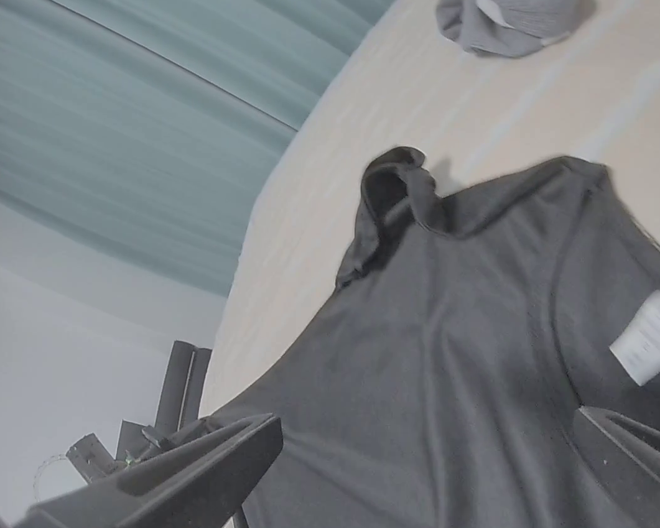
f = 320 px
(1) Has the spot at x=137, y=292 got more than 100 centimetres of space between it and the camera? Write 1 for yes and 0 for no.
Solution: 1
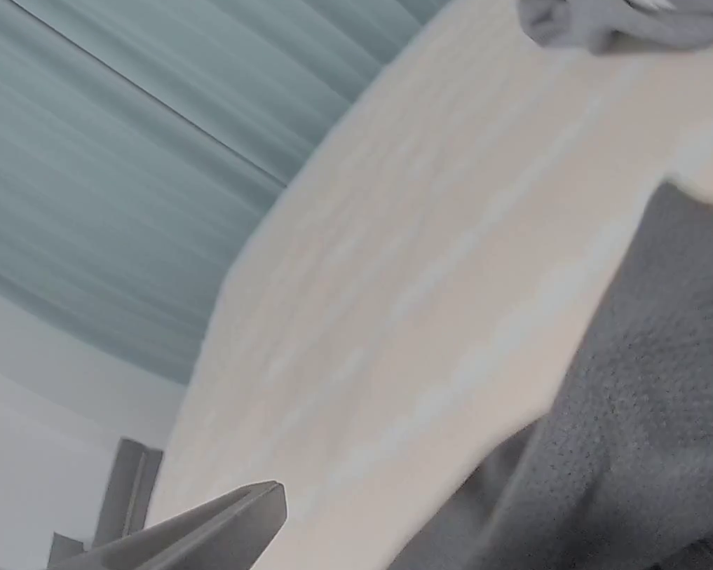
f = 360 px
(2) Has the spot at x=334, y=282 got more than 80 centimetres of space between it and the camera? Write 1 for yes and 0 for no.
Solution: 0
